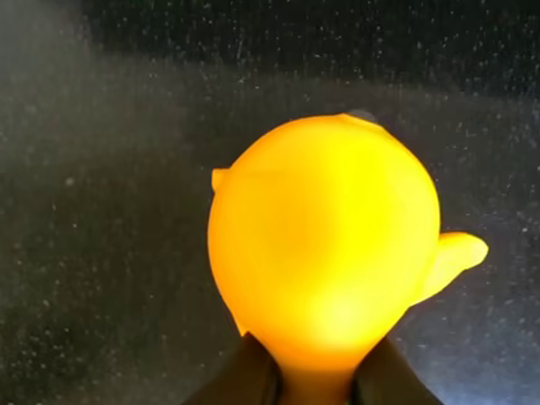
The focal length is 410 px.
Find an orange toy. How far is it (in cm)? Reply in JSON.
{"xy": [322, 245], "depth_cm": 7.2}
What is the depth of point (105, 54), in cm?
24.8
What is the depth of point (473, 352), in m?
0.192
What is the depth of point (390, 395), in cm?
6.5
